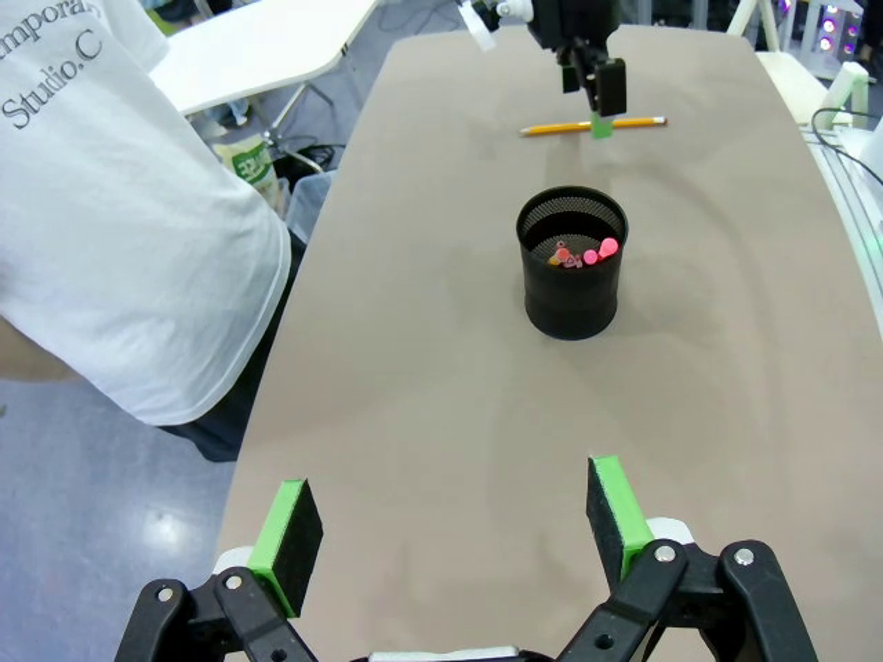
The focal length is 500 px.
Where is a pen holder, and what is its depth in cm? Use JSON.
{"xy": [569, 302], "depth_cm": 37.1}
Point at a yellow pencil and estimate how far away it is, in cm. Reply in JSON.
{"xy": [566, 127], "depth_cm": 54.7}
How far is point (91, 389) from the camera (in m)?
1.808
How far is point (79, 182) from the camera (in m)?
0.360
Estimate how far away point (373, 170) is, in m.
0.580
